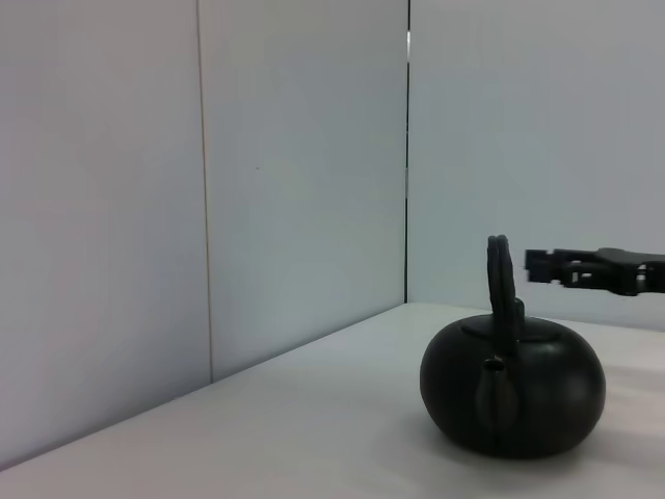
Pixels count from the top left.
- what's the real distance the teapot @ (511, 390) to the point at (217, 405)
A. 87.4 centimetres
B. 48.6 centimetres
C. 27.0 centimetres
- C.
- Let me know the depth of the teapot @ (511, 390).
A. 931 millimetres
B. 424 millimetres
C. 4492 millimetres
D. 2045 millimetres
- B.
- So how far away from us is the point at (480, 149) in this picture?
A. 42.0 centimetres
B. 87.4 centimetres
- B.
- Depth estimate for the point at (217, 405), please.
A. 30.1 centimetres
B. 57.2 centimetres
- B.
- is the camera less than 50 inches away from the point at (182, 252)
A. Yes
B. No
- A.
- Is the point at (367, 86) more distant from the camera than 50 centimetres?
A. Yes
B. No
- A.
